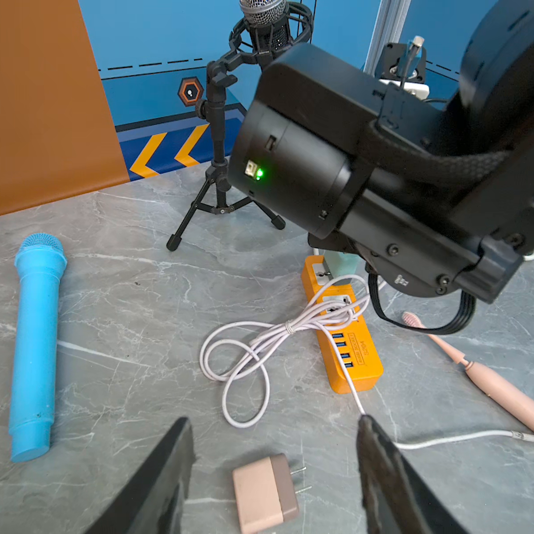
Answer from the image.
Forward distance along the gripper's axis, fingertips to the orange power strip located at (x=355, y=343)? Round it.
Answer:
18 cm
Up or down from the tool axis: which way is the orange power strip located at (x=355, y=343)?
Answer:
down
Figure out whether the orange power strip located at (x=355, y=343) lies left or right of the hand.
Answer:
right
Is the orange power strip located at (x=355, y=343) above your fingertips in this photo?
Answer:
yes
